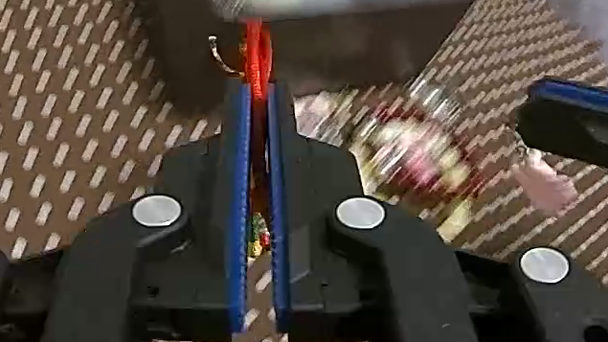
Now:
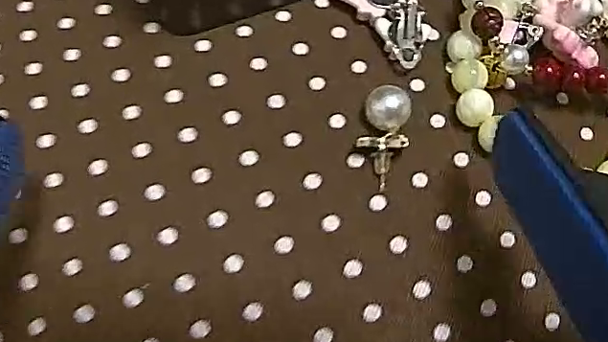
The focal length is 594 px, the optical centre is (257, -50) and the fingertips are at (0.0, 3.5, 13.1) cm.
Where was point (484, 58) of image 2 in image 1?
[367, 165]
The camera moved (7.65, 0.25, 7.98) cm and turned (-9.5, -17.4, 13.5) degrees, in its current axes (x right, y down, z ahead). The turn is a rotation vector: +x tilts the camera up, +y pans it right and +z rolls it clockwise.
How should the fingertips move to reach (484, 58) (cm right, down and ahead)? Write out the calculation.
In image 1: (367, 165)
Lens distortion: noticeable, but triangulation still works here
With the camera's turn undone = (367, 165) rotated by (9.5, 17.4, -13.5) degrees = (602, 22)
Parallax in x = 602 − 484 = 118 px
Pixels from centre = 602 − 257 = 345 px
Depth = (focal length × move right − pixels from centre × move ahead) / parallax = (594 × 7.65 − 345 × 7.98) / 118 = (4544.1 − 2753.1) / 118 = 1791 / 118 = 15.2 cm
Right of the camera ≈ 6.2 cm
Down from the camera ≈ 3.0 cm
Offset = (right, down, depth) − fingertips = (6.2, 3.0, 15.2) − (0.0, 3.5, 13.1) = (6.2, -0.5, 2.1) cm
If I closed now, would that point be between the fingertips? no
